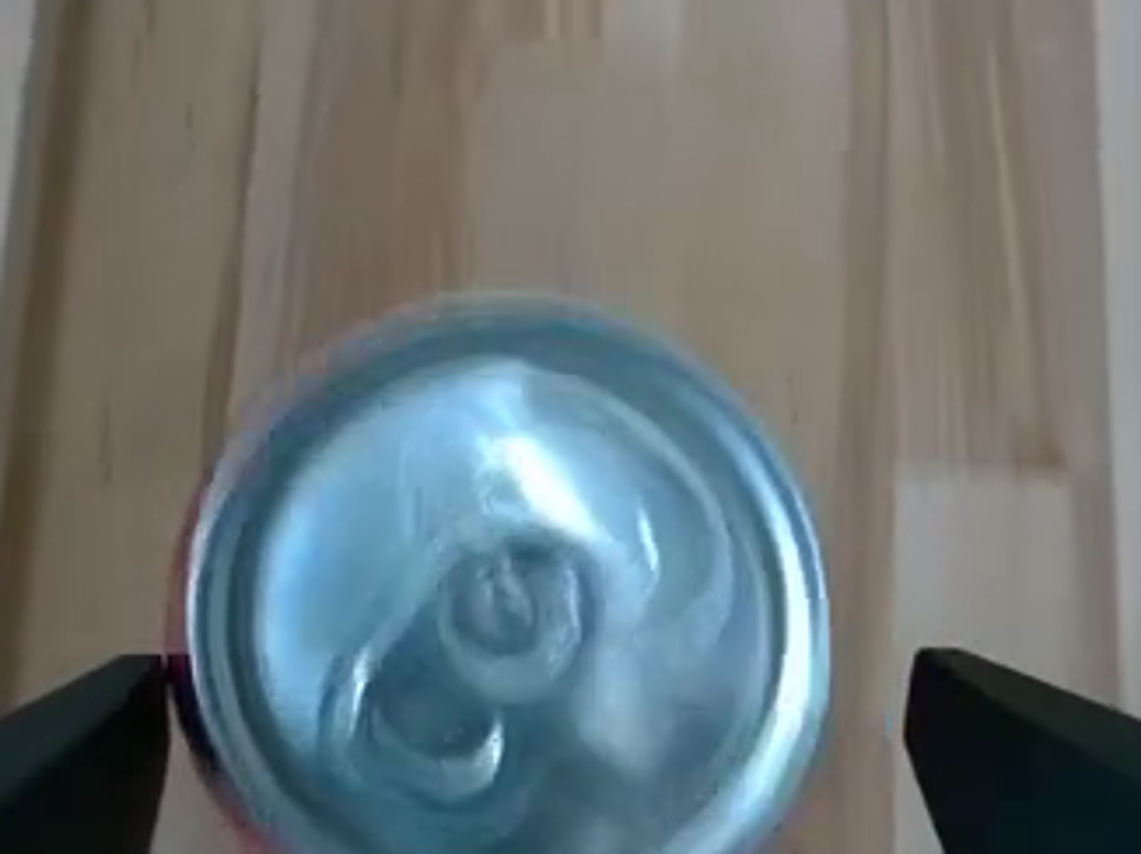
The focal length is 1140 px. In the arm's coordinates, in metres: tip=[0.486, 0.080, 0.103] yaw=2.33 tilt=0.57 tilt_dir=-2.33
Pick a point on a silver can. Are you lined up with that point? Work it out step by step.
Silver can: at (502, 617)
Where the gripper would land: (550, 708)
Gap right in the image ≈ -0.005 m
Gap up in the image ≈ 0.008 m
Image right, in the arm's axes = (cos(yaw), sin(yaw)) = (cos(2.33), sin(2.33)) = (-0.688, 0.725)
Image up, in the arm's axes = (-sin(yaw), cos(yaw)) = (-0.725, -0.688)
Move = gap right · image right + gap up · image up = -0.005 · (-0.688, 0.725) + 0.008 · (-0.725, -0.688) = (-0.002, -0.009) m
New position = tip + move = (0.486, 0.080) + (-0.002, -0.009) = (0.484, 0.071) m
Distance to move = √((-0.002)² + (-0.009)²) = 0.009 m
Lined up (within 0.02 m)? 0.009 < 0.02, so yes
